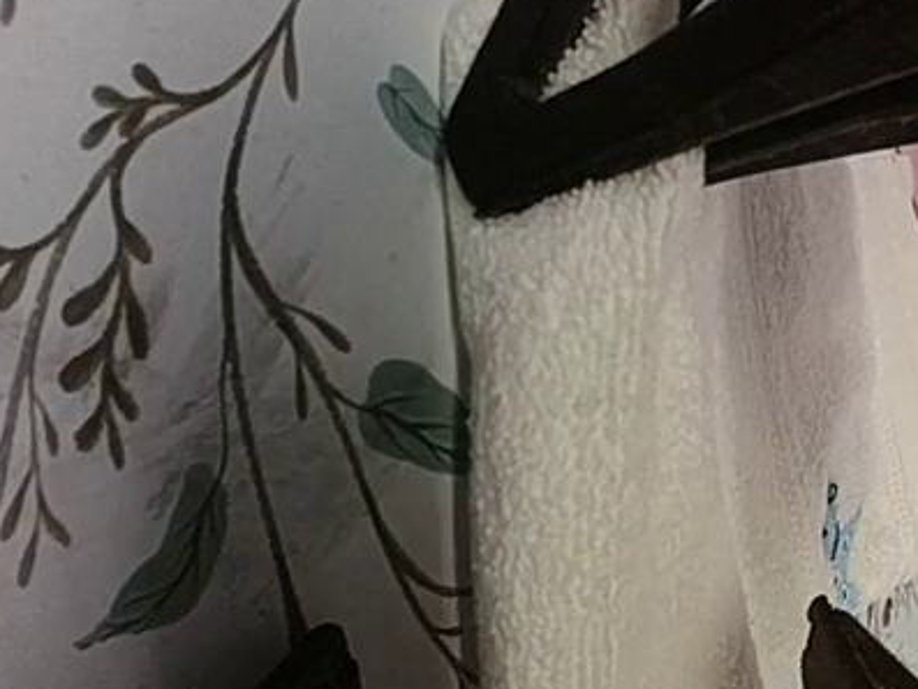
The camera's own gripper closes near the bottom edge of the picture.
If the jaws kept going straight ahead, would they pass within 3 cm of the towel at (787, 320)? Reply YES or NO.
NO
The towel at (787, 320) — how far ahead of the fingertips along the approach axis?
Estimated 0.080 m.
